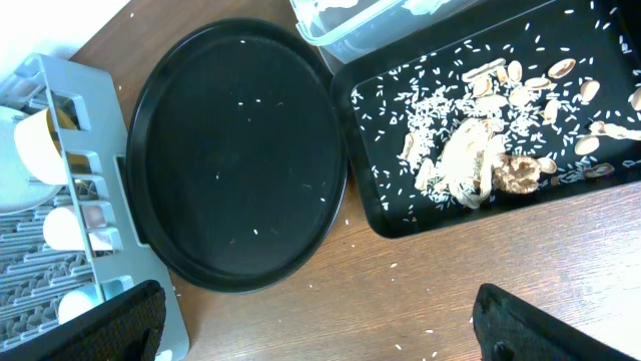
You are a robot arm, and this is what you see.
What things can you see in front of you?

Round black tray, black tray with food scraps, dish rack, clear plastic container, table

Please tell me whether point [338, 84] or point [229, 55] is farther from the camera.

point [229, 55]

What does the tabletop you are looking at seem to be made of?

It seems to be made of wood.

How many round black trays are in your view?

There is one round black tray.

